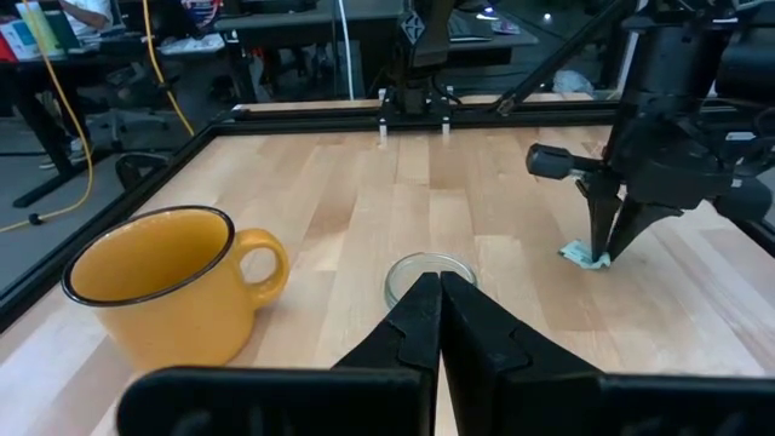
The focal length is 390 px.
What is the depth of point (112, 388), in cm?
30.1
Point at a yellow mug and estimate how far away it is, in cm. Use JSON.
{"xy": [154, 273], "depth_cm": 32.4}
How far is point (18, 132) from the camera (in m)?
3.29
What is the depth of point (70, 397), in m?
0.30
